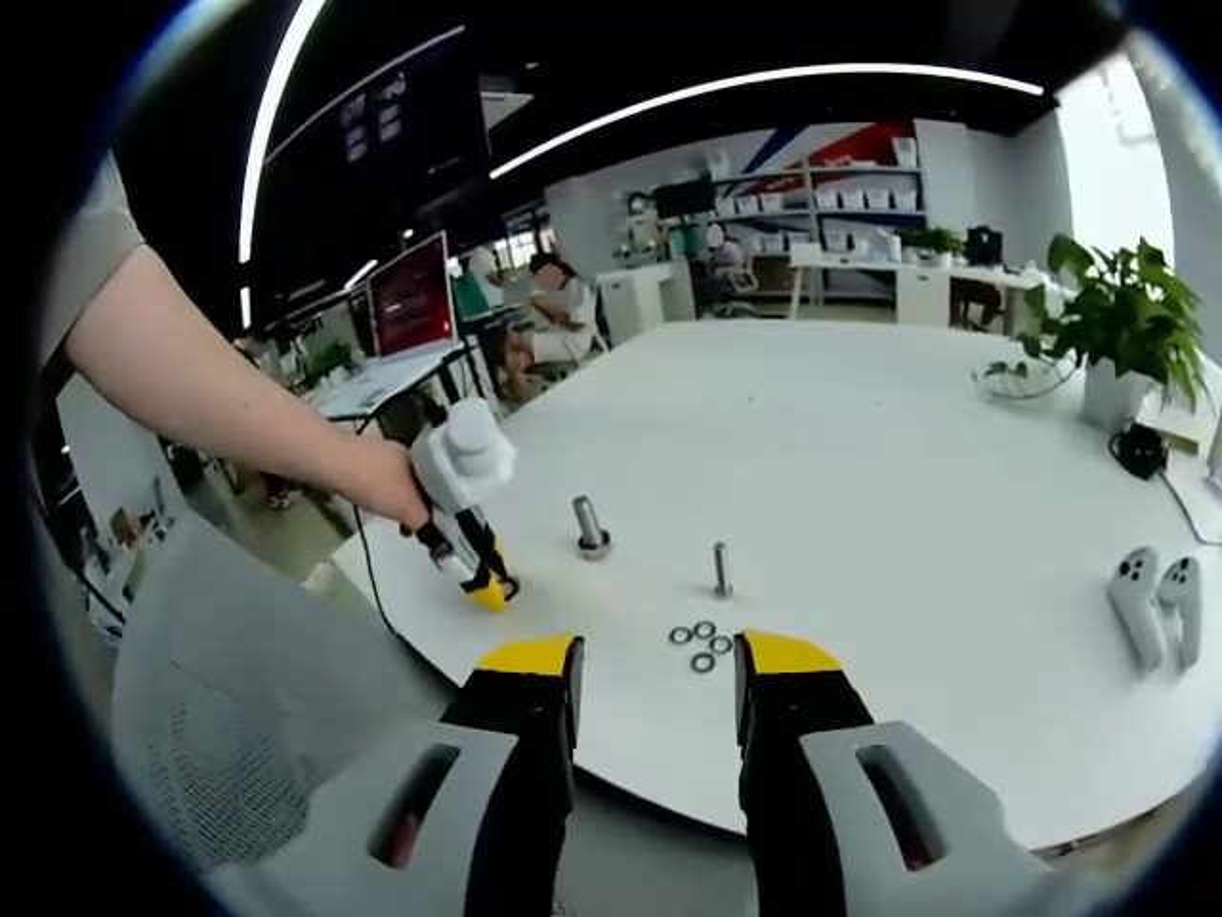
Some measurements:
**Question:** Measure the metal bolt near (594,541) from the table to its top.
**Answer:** 6.6 cm

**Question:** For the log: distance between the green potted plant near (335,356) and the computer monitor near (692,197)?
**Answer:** 370.0 cm

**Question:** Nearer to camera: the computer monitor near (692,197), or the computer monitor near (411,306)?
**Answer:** The computer monitor near (411,306)

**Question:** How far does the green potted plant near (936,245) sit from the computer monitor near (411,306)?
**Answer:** 345.7 cm

